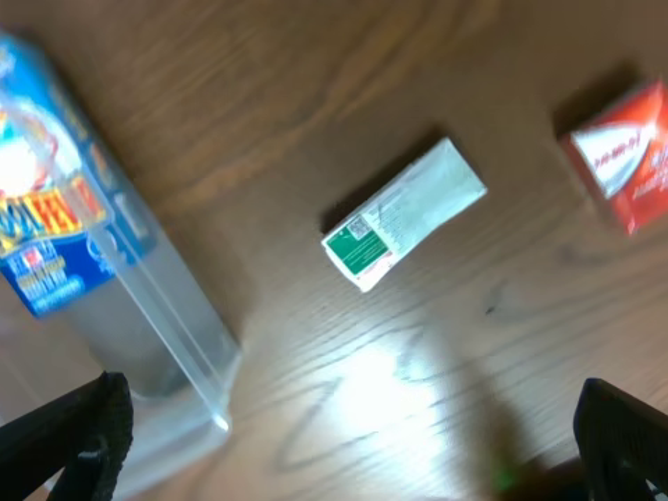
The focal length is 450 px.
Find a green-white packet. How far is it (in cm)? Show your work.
Position in the image: (434, 188)
Edges: (339, 269), (466, 163)
Apparent size = √((466 − 339)² + (269 − 163)²) = 165 px
True size ≈ 12.1 cm
Distance = focal length × true size / apparent size = 450 × 12.1 / 165 = 33.0 cm
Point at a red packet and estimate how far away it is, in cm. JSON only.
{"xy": [639, 162], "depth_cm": 32.0}
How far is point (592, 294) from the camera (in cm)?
37.6
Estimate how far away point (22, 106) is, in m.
0.309
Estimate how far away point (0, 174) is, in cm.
31.7
